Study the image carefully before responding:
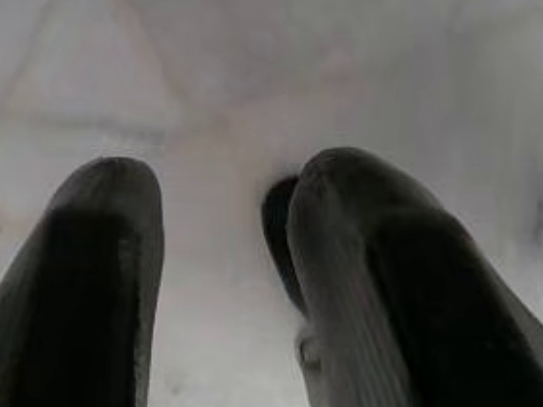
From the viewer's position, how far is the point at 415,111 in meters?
0.66

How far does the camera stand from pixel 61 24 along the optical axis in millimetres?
660

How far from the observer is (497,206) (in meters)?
0.67

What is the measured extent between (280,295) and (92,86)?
0.24 metres

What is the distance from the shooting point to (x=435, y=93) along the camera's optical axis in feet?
2.18

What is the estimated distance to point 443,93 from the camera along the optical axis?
66.3 cm

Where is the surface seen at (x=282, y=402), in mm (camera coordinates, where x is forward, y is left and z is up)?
(674, -7, -162)

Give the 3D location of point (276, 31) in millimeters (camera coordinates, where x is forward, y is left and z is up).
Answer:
(660, -4, 144)

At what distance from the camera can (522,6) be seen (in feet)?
2.17

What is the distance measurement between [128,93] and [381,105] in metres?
0.21

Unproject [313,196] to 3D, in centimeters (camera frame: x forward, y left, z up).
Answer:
(9.4, -0.5, 0.1)

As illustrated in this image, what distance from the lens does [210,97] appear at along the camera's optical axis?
0.66m

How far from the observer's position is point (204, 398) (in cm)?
67.3

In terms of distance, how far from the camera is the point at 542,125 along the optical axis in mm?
666

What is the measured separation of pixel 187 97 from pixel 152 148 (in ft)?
0.17

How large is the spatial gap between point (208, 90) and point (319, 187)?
58.0 centimetres
